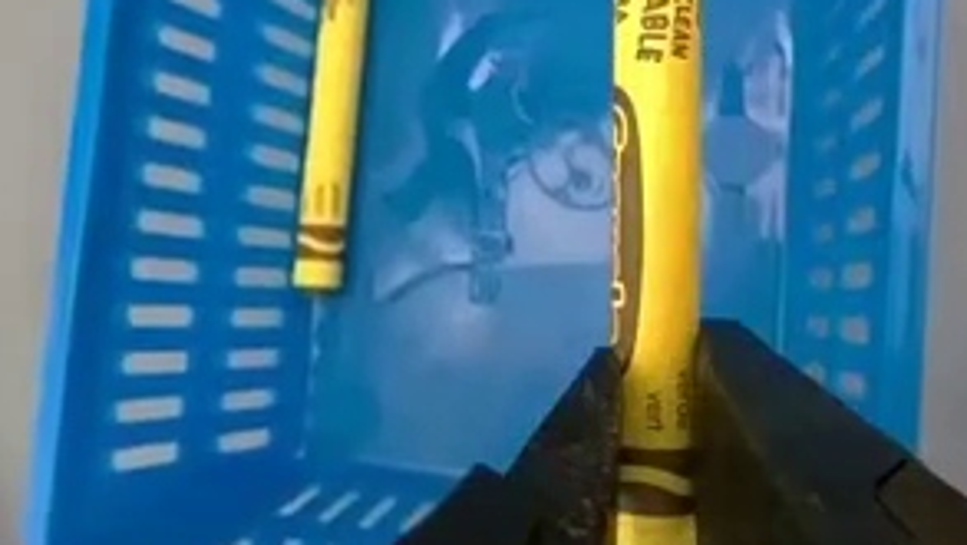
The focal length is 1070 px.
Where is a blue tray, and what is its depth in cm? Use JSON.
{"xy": [272, 417], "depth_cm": 18.8}
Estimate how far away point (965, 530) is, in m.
0.065
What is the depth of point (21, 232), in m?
0.217
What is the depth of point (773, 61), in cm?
18.3
